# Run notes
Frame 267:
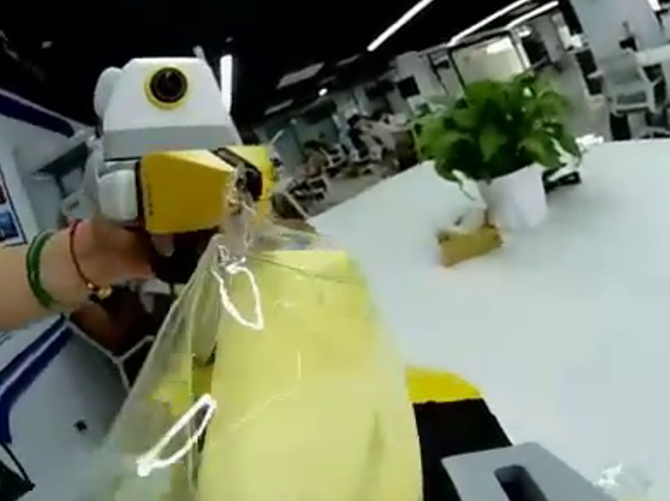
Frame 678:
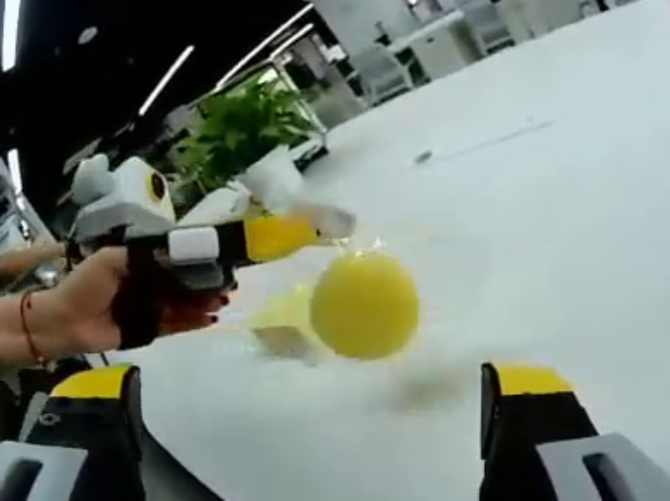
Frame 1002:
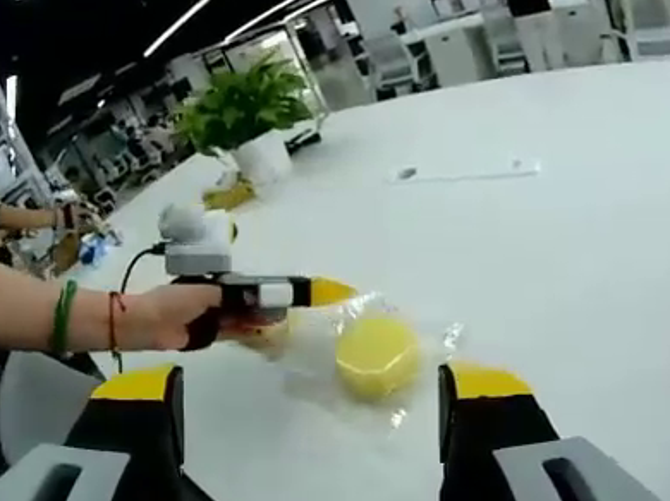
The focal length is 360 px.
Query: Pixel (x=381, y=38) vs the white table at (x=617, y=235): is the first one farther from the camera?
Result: Yes.
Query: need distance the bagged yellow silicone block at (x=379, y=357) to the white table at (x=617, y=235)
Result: Roughly 30.5cm in a straight line.
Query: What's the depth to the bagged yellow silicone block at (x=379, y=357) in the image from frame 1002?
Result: It's about 31.8cm away.
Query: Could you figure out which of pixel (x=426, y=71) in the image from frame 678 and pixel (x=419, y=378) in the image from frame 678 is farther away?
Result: Pixel (x=426, y=71) in the image from frame 678 is deeper.
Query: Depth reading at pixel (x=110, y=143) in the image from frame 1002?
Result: Roughly 468.4cm.
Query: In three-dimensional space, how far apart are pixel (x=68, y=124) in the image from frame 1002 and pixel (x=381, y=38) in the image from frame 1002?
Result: 475.0cm or so.
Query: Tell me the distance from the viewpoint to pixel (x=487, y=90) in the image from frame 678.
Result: Approximately 72.4cm.
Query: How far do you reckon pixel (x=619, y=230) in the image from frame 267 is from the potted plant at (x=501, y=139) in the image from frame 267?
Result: It's about 28.5cm.
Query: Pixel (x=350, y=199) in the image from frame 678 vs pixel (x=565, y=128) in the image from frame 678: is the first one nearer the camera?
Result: No.
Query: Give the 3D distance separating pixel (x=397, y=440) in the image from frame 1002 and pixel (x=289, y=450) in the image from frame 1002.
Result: Best guess: 10.2cm.
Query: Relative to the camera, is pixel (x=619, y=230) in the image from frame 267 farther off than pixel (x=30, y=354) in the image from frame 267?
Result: No.
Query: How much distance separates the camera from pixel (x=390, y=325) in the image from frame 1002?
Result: It's about 34.6cm away.
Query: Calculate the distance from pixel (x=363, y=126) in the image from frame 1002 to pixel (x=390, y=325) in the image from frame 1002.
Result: About 86.7cm.
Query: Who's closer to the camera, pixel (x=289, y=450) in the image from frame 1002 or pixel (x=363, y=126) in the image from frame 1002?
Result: That's pixel (x=289, y=450) in the image from frame 1002.
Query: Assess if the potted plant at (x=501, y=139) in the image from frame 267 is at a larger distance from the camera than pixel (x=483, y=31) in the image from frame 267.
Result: No.
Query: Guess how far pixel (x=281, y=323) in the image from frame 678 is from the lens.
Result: That's 40.0cm.
